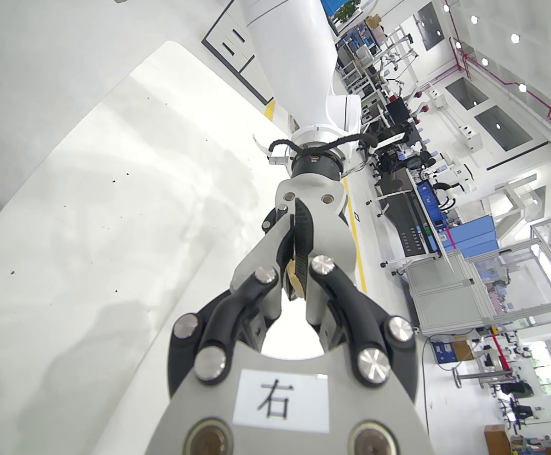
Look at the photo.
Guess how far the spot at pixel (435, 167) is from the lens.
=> About 12.1 feet
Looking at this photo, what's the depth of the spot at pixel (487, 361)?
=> About 11.1 feet
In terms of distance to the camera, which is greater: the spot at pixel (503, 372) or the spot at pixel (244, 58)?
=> The spot at pixel (503, 372)
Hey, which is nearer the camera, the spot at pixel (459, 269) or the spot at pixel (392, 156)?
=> The spot at pixel (459, 269)
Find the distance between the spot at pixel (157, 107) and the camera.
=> About 1.2 feet
